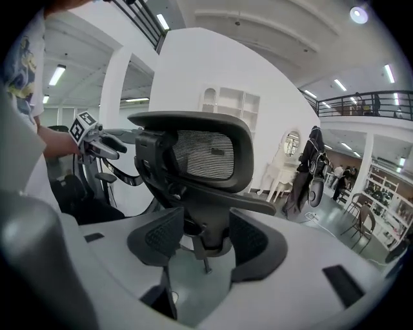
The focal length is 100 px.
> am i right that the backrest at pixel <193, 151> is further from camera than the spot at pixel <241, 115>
No
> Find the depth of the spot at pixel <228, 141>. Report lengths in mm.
160 millimeters
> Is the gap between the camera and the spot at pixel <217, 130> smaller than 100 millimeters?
No
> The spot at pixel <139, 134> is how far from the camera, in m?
0.147 meters
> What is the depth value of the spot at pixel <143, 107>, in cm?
332.8 centimeters
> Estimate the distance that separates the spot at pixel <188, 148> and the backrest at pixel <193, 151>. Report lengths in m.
0.010 meters
